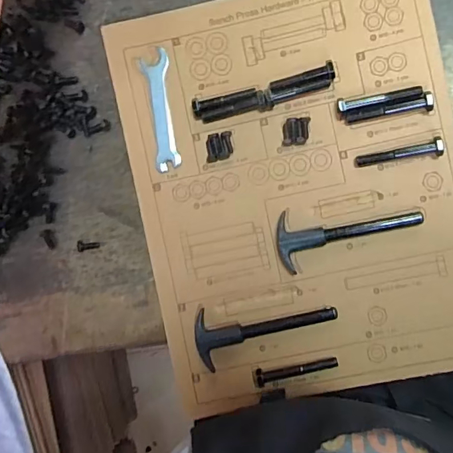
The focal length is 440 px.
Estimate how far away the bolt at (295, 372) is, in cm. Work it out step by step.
Opposite edges: (254, 379), (337, 366)
True size across the view ≈ 7.7 cm
Apparent size = √((337 − 254)² + (379 − 366)²) = 84 px
Depth = focal length × true size ÷ apparent size = 440 × 7.7 ÷ 84 = 40.3 cm
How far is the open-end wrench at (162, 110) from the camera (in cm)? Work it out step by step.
Opposite edges: (158, 46), (173, 168)
True size across the view ≈ 11.3 cm
Apparent size = √((173 − 158)² + (168 − 46)²) = 123 px
Depth = focal length × true size ÷ apparent size = 440 × 11.3 ÷ 123 = 40.4 cm
